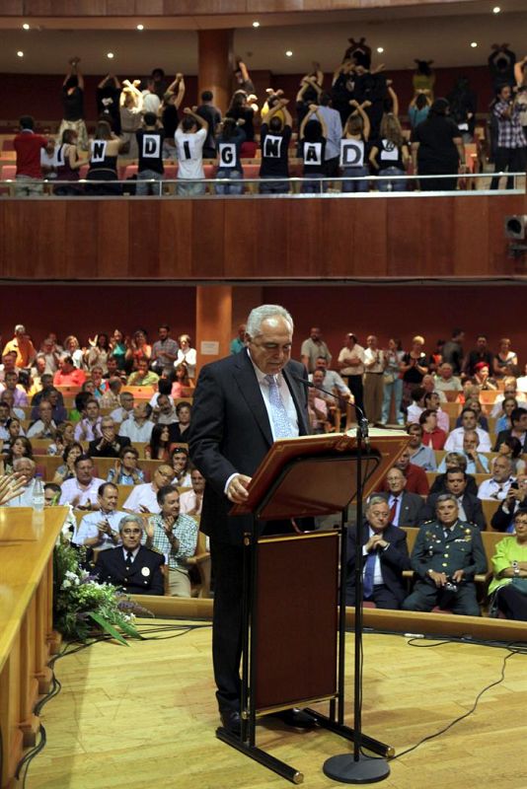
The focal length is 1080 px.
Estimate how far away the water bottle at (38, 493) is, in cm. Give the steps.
Edge pixels: (38, 478), (38, 511)
Real size parallel to the image plane ≈ 12.4 cm
Size in pixels = 511 - 478 = 33 px
Distance from the camera = focal length × real size / size in pixels = 1080 × 12.4 / 33 = 405.8 cm
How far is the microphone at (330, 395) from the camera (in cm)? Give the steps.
Edge pixels: (303, 375), (365, 437)
Real size parallel to the image plane ≈ 24.0 cm
Size in pixels = √((365 - 303)² + (437 - 375)²) = 88 px
Distance from the camera = focal length × real size / size in pixels = 1080 × 24.0 / 88 = 294.5 cm
